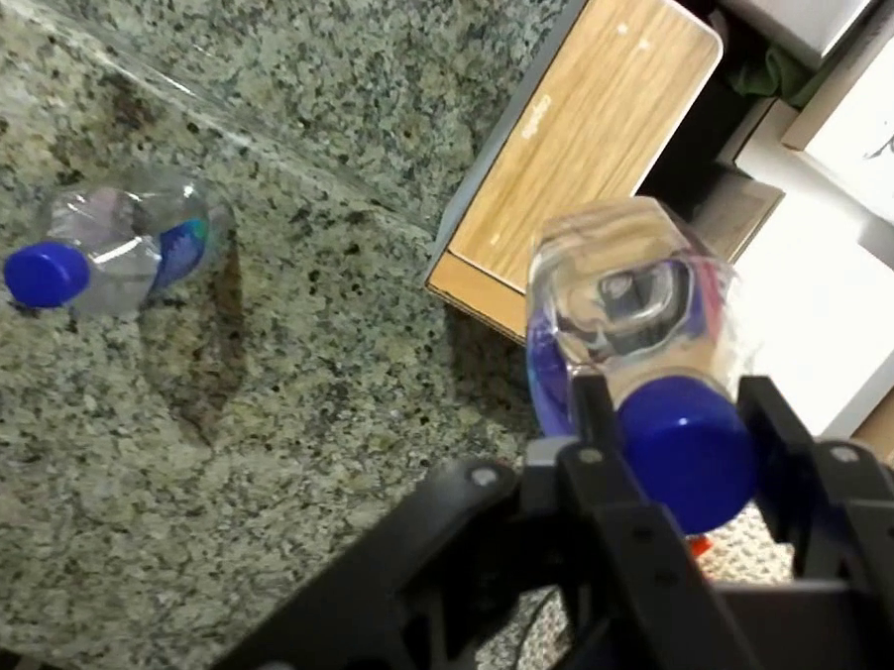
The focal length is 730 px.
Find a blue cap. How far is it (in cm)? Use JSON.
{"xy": [48, 266], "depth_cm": 34.1}
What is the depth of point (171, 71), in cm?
57.7
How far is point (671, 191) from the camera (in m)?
0.560
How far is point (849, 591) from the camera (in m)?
0.097
